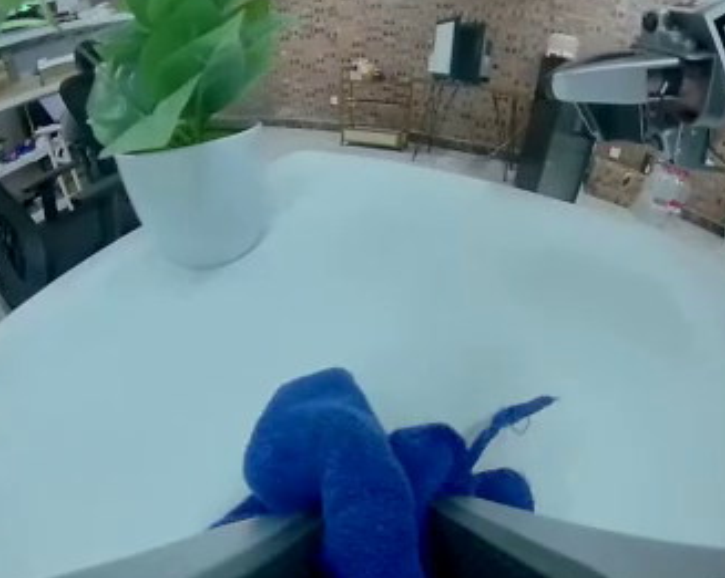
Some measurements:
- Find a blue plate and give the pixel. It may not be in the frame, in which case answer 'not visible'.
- not visible
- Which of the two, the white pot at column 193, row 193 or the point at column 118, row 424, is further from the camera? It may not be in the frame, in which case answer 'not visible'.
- The white pot at column 193, row 193 lies farther out.
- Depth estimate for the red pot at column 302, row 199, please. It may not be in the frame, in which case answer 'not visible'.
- not visible
